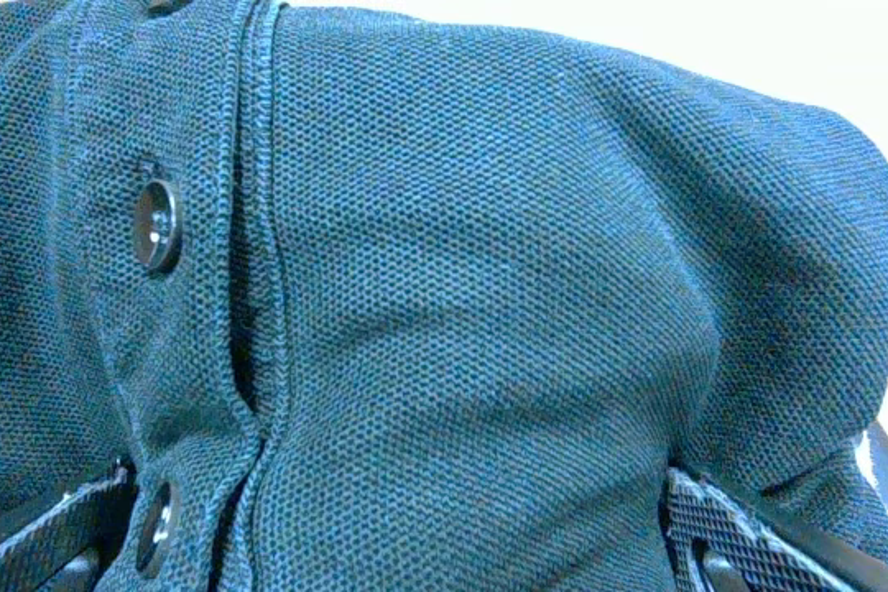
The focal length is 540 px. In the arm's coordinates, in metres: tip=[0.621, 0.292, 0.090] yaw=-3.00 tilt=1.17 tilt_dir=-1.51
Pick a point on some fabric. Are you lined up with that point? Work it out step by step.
Fabric: at (531, 286)
Spot straight below the gripper: (401, 486)
Error right in the picture ~ 0.010 m
Error up in the picture ~ 0.013 m
Picture right, in the arm's axes = (cos(yaw), sin(yaw)) = (cos(-3.00), sin(-3.00)) = (-0.990, -0.141)
Picture up, in the arm's axes = (-sin(yaw), cos(yaw)) = (0.141, -0.990)
Move = error right * picture right + error up * picture up = 0.010 * (-0.990, -0.141) + 0.013 * (0.141, -0.990) = (-0.008, -0.014) m
Target = tip + move = (0.621, 0.292) + (-0.008, -0.014) = (0.613, 0.278) m
Length of the move = sqrt((-0.008)**2 + (-0.014)**2) = 0.016 m
Lined up (within 0.02 m)? 0.016 < 0.02, so yes
